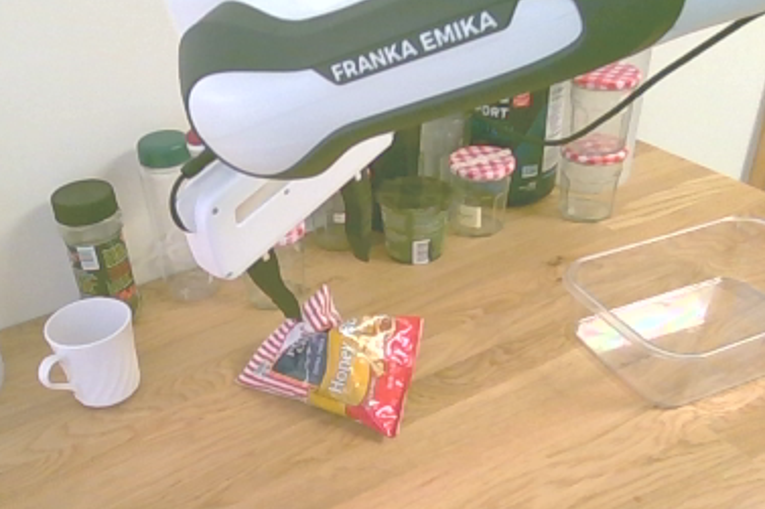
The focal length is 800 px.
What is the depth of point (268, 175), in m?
0.436
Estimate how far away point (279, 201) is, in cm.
60.6
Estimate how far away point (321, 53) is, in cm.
36.7
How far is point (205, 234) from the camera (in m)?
0.572
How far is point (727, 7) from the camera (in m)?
0.313
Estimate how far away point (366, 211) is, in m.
0.697
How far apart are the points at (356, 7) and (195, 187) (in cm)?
23.4
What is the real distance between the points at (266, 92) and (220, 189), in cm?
17.6
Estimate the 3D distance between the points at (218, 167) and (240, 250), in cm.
6.5
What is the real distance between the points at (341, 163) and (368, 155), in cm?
3.0
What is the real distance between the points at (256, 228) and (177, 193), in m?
0.071
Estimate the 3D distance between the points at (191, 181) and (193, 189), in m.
0.007
